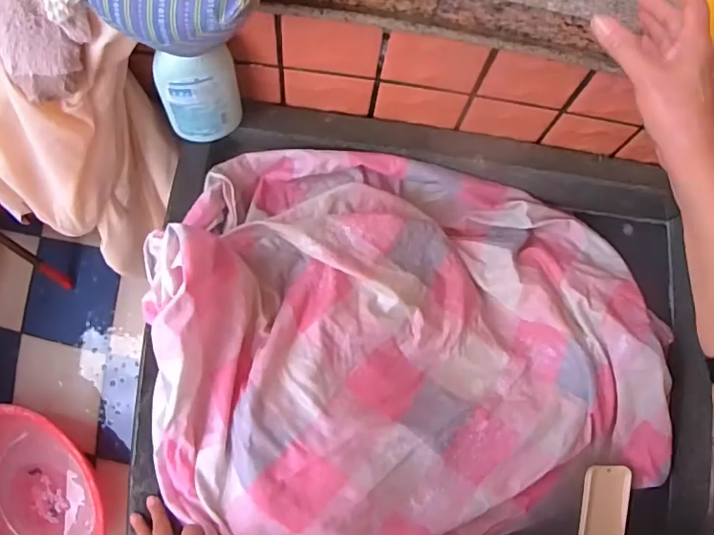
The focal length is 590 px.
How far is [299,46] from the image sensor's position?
1.822ft

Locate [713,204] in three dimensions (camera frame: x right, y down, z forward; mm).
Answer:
(218, -34, 311)

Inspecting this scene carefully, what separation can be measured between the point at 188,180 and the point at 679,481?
2.400 ft

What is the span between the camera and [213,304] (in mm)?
529

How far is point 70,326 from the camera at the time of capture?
1.294 m

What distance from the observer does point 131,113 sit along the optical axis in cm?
62.1

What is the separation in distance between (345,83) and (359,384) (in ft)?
1.052

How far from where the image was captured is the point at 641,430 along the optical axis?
26.49 inches

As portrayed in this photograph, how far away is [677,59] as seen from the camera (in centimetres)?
31.7

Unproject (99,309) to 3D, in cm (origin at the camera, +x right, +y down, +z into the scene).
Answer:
(-62.0, 11.1, 131.4)

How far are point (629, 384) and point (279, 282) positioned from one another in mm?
439

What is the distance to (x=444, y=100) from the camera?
2.057ft

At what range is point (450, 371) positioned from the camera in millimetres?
660

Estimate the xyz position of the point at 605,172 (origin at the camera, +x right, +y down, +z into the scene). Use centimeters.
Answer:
(31.4, -11.7, 68.8)

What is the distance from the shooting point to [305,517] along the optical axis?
523 mm
